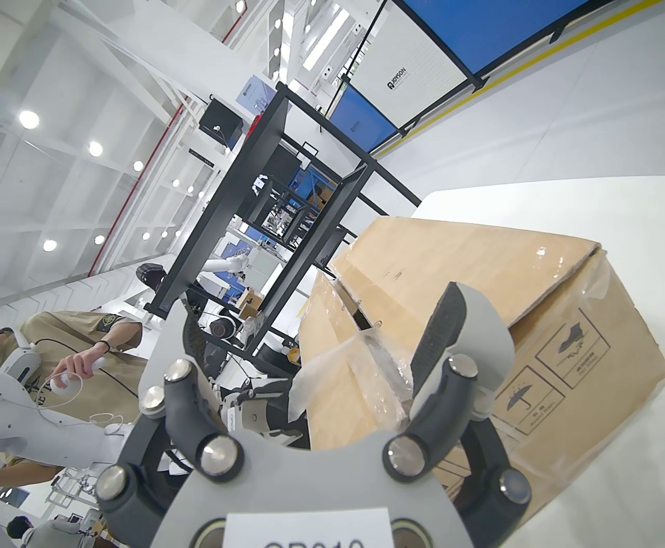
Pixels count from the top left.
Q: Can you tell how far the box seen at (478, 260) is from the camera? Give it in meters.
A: Roughly 0.174 meters.
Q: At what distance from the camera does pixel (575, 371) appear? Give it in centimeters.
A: Looks like 13.1 centimeters.
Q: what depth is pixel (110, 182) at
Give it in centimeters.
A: Estimated at 433.0 centimeters.
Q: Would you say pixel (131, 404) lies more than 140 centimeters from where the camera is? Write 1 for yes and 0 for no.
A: 0
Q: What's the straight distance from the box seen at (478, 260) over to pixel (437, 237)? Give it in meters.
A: Looks like 0.064 meters.
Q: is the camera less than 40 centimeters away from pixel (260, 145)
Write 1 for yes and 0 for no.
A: 0
